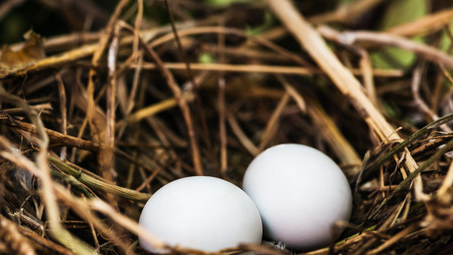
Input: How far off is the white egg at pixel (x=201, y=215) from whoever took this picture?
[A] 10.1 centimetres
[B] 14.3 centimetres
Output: B
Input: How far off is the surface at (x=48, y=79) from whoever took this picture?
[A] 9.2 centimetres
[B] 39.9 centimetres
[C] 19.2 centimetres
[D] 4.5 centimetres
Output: C
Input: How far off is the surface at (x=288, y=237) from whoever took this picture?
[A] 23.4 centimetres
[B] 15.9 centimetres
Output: B
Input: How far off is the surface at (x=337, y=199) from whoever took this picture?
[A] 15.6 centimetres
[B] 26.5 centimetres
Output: A
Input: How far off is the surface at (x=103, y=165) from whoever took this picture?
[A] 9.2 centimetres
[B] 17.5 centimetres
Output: B
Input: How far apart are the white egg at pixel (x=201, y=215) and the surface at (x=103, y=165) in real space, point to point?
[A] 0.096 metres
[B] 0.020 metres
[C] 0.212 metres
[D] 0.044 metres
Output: D
